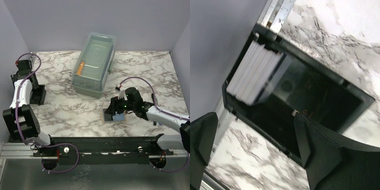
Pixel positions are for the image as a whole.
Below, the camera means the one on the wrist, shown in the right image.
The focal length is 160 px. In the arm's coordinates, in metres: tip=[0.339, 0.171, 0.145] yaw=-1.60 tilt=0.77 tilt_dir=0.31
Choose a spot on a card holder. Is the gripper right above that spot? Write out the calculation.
Card holder: pixel (340, 85)
Going straight down, the gripper lands at: (281, 96)
Gap right in the image ~ 0.080 m
Gap up in the image ~ 0.027 m
Image right, in the arm's axes = (cos(yaw), sin(yaw)) = (cos(-1.60), sin(-1.60)) = (-0.029, -1.000)
Image up, in the arm's axes = (-sin(yaw), cos(yaw)) = (1.000, -0.029)
Move = gap right * image right + gap up * image up = 0.080 * (-0.029, -1.000) + 0.027 * (1.000, -0.029) = (0.025, -0.081) m
Goal = tip + move = (0.339, 0.171) + (0.025, -0.081) = (0.364, 0.090) m
Length of the move = sqrt(0.025**2 + (-0.081)**2) = 0.085 m
Lined up (within 0.02 m)? 0.085 >= 0.02, so no
